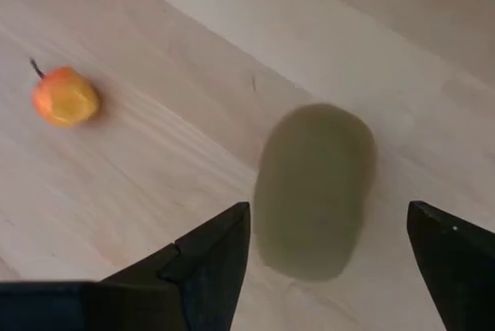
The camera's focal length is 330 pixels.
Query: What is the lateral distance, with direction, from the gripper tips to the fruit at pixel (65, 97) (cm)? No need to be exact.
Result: left: 13
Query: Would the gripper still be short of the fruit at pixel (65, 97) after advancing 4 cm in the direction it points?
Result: yes
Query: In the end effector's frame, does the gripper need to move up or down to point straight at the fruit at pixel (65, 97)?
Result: up
